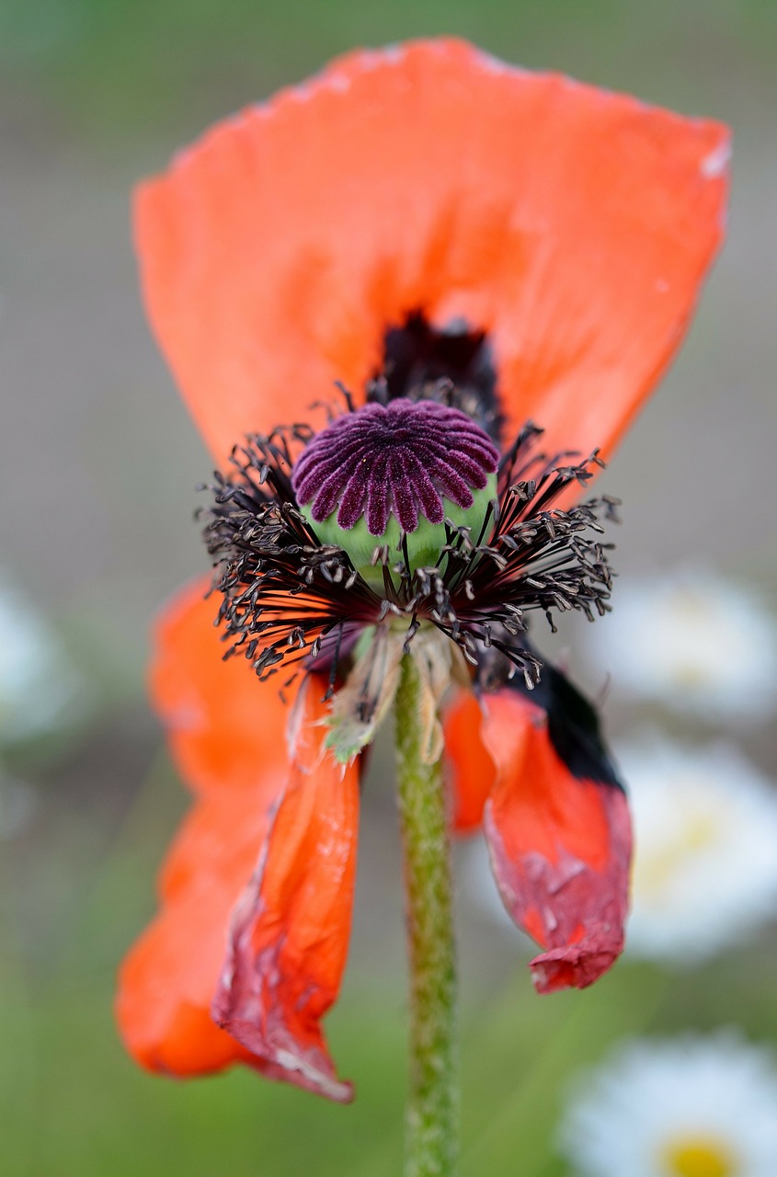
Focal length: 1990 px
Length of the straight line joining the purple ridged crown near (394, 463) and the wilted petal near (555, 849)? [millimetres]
47 mm
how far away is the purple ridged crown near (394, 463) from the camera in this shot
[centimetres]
22.2 cm
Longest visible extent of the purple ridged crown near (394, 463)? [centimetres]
2.3 cm
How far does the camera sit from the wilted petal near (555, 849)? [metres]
0.223 m
